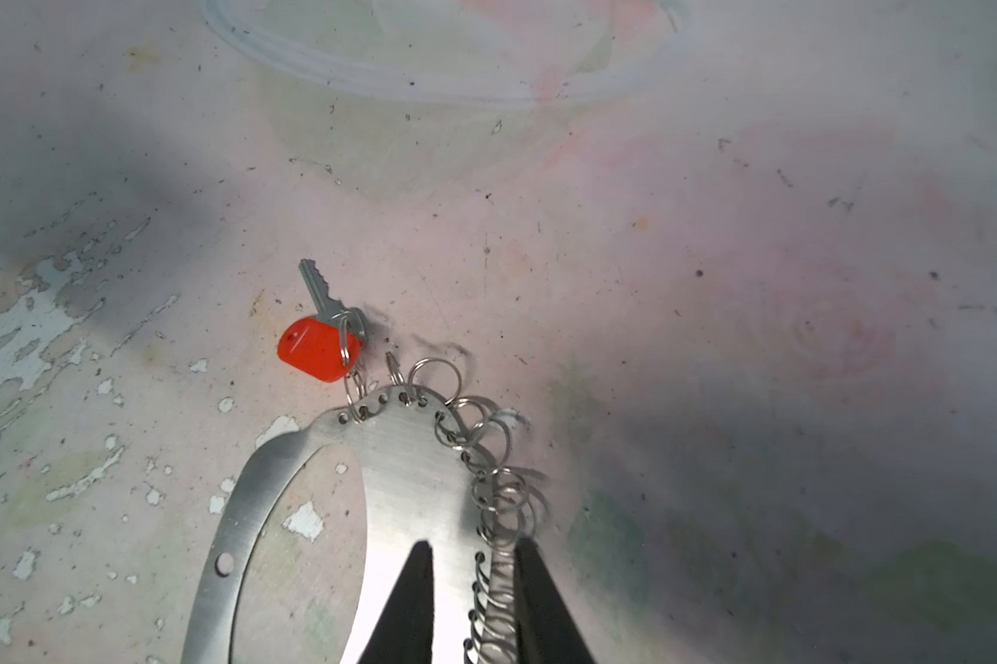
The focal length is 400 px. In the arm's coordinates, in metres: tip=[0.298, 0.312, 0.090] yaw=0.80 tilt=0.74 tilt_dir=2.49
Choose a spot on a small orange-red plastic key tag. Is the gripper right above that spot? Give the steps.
Small orange-red plastic key tag: pixel (310, 343)
Where the gripper would land: (486, 509)
Gap right in the image ~ -0.076 m
Gap up in the image ~ 0.064 m
Image right, in the arm's axes = (cos(yaw), sin(yaw)) = (cos(0.80), sin(0.80)) = (0.697, 0.717)
Image up, in the arm's axes = (-sin(yaw), cos(yaw)) = (-0.717, 0.697)
Move = gap right * image right + gap up * image up = -0.076 * (0.697, 0.717) + 0.064 * (-0.717, 0.697) = (-0.099, -0.010) m
Goal = tip + move = (0.298, 0.312) + (-0.099, -0.010) = (0.199, 0.302) m
Length of the move = sqrt((-0.099)**2 + (-0.010)**2) = 0.100 m
Lined up (within 0.02 m)? 0.100 >= 0.02, so no
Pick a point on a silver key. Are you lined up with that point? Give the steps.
Silver key: pixel (329, 308)
Where the gripper would land: (486, 509)
Gap right in the image ~ -0.074 m
Gap up in the image ~ 0.082 m
Image right, in the arm's axes = (cos(yaw), sin(yaw)) = (cos(0.80), sin(0.80)) = (0.697, 0.717)
Image up, in the arm's axes = (-sin(yaw), cos(yaw)) = (-0.717, 0.697)
Move = gap right * image right + gap up * image up = -0.074 * (0.697, 0.717) + 0.082 * (-0.717, 0.697) = (-0.110, 0.004) m
Goal = tip + move = (0.298, 0.312) + (-0.110, 0.004) = (0.188, 0.316) m
Length of the move = sqrt((-0.110)**2 + 0.004**2) = 0.110 m
Lined up (within 0.02 m)? 0.110 >= 0.02, so no
